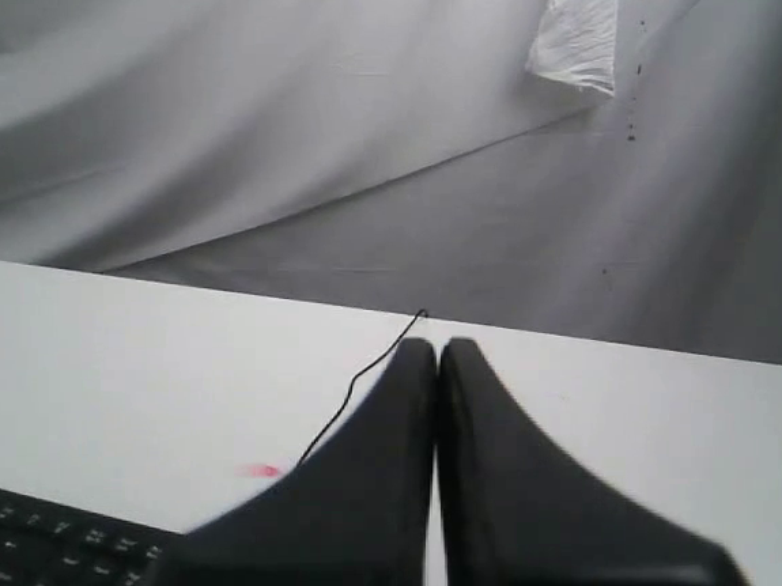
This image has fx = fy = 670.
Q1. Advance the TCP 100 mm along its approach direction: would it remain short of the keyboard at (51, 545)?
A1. yes

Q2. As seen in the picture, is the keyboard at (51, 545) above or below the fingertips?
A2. below

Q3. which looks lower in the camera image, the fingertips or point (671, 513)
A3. point (671, 513)

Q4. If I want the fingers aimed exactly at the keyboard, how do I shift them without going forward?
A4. 206 mm to the left and 215 mm down

